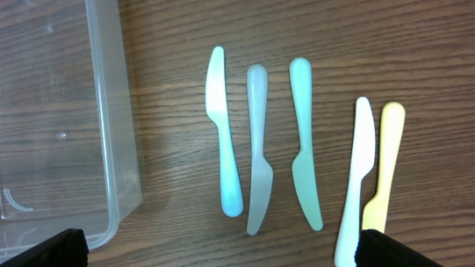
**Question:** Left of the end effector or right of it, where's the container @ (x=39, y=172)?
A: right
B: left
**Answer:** B

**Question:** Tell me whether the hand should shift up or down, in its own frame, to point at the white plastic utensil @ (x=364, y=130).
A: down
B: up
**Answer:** A

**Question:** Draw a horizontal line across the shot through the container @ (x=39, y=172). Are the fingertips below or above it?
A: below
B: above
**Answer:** A

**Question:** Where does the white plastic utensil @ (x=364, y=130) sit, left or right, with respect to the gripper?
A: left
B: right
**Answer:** B

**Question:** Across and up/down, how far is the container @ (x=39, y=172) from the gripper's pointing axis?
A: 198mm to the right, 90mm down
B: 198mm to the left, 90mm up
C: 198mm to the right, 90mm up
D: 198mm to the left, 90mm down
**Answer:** D

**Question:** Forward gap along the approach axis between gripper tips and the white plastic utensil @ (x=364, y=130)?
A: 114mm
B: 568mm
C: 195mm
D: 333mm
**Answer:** C

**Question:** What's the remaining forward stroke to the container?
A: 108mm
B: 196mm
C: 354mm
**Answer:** B

